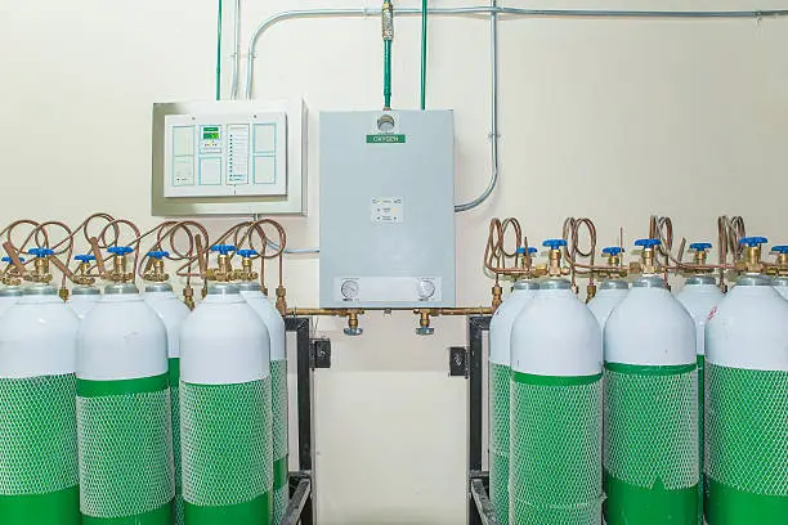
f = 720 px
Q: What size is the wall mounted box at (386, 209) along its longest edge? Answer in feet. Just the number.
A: 2
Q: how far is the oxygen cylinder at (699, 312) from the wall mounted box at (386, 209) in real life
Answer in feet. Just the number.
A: 3
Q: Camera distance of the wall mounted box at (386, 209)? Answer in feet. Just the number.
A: 7
